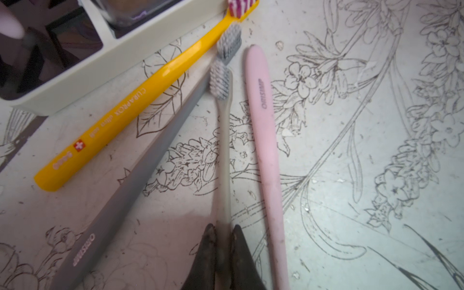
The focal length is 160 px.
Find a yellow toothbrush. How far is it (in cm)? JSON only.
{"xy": [54, 175], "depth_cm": 9.6}
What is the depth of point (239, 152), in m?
0.105
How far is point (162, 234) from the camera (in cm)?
9.9
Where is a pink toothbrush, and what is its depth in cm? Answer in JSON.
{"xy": [257, 69], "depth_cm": 10.6}
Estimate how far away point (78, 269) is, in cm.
9.0
